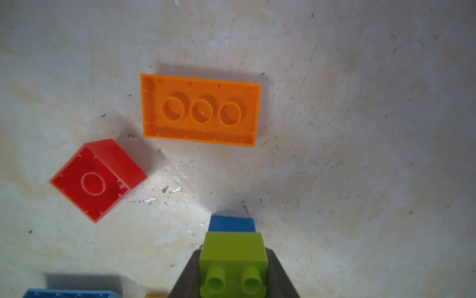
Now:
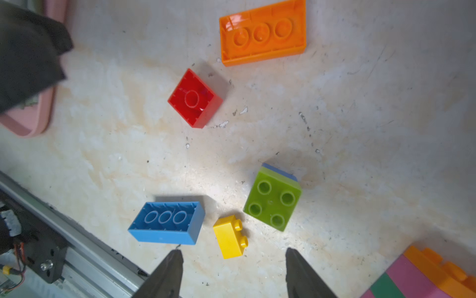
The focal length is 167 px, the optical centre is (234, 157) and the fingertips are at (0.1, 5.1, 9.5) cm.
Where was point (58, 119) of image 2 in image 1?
out of view
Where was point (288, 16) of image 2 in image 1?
[239, 96]
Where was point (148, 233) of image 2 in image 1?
out of view
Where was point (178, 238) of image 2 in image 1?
out of view
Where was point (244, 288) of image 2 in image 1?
out of view
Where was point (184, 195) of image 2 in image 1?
[92, 275]
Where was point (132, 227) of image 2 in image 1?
out of view
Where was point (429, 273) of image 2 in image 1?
out of view
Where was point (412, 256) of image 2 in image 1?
out of view
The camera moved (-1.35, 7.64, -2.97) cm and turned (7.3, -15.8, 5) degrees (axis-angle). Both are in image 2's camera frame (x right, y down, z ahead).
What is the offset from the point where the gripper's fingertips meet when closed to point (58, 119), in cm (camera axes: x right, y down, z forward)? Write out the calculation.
In image 1: out of view, so can't triangulate
Estimated depth ≈ 20.8 cm
Right of the camera ≈ -22.0 cm
Down from the camera ≈ -4.5 cm
From the fingertips = (right, down, depth) - fingertips = (-22.0, -4.5, 20.8) - (0.1, 5.1, 9.5) = (-22.1, -9.6, 11.3) cm
Between the fingers? no
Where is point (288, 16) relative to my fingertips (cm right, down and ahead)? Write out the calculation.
In image 1: (239, 96)
Lens distortion: small
With the camera's turn undone = (239, 96) rotated by (-7.3, 15.8, -5) degrees = (281, 115)
Parallax in y = 115 - 16 = 99 px
Pixels from centre = 115 - 157 = -42 px
Depth = (focal length × move down - pixels from centre × move ahead) / parallax = (167 × 7.64 - (-42) × (-2.97)) / 99 = (1275.88 - 124.74) / 99 = 1151.14 / 99 = 11.6 cm
Right of the camera ≈ 3.8 cm
Down from the camera ≈ -9.2 cm
From the fingertips = (right, down, depth) - fingertips = (3.8, -9.2, 11.6) - (0.1, 5.1, 9.5) = (3.7, -14.3, 2.1) cm
Between the fingers? no
